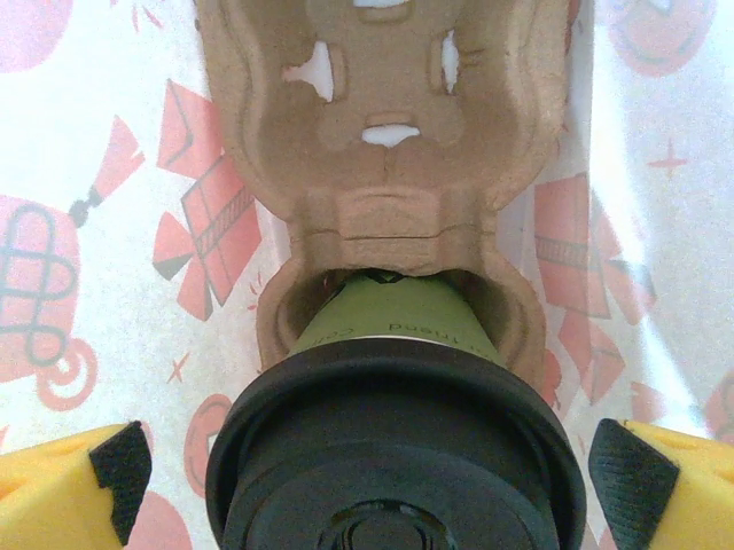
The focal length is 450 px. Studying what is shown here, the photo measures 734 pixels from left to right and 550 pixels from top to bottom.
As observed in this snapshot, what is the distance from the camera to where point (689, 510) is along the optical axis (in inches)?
2.61

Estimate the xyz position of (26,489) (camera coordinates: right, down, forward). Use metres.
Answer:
(-0.049, 0.031, 0.065)

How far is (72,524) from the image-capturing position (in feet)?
0.233

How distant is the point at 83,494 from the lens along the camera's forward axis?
0.241 feet

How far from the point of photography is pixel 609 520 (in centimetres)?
8.8

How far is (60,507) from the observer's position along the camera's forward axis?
0.068m

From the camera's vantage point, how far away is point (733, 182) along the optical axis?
17.1cm

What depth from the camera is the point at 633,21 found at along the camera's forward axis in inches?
6.14

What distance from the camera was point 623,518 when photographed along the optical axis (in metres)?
0.083

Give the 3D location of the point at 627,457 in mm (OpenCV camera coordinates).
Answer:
(48, 33, 81)

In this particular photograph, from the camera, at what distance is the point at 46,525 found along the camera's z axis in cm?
6.6
